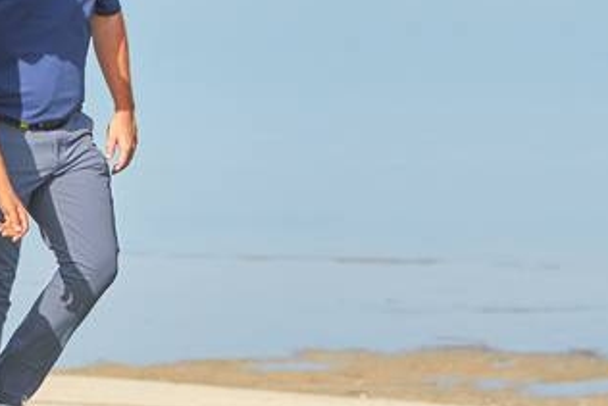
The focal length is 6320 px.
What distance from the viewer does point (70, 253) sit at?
1826 cm

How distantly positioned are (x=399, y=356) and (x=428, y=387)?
1942mm

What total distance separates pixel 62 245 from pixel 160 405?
32.0 feet

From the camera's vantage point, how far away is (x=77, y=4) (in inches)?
718

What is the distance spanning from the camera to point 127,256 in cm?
4224

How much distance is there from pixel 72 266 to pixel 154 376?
15.3m

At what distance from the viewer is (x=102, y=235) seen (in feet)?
60.0

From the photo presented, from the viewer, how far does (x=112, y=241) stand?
724 inches

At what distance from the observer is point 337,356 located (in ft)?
114

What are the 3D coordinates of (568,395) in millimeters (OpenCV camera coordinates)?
(1353, 984, 32342)

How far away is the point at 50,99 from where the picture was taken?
18162 millimetres

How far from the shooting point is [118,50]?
18.8m

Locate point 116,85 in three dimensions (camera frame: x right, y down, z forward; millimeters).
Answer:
(-562, -351, 18914)

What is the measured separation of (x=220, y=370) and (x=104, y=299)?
4.10 m

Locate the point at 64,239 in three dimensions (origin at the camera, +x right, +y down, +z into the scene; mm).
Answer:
(-695, 106, 18321)

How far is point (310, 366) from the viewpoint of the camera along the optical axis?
112ft

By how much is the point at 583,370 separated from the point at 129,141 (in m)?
15.4

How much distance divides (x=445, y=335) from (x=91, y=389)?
6.84 m
